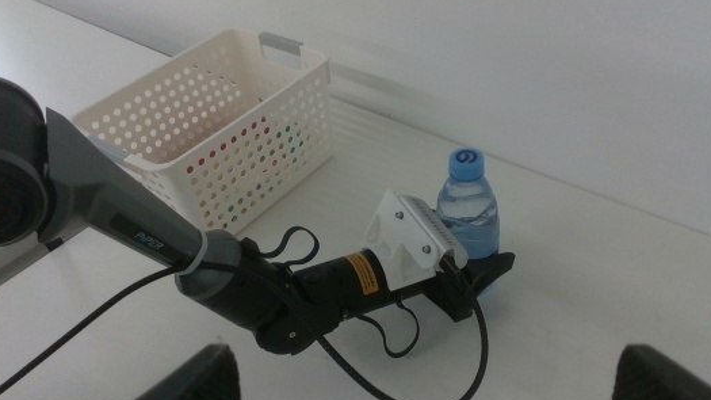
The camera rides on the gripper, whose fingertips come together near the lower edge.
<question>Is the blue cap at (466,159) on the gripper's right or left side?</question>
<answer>right</answer>
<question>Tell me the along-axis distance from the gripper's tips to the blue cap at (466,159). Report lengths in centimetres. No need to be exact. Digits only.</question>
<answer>41</answer>
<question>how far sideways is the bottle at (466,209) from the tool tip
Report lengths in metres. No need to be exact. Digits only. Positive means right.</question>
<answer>+0.06</answer>
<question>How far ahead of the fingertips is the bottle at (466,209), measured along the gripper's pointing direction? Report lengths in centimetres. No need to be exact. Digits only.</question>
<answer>42</answer>
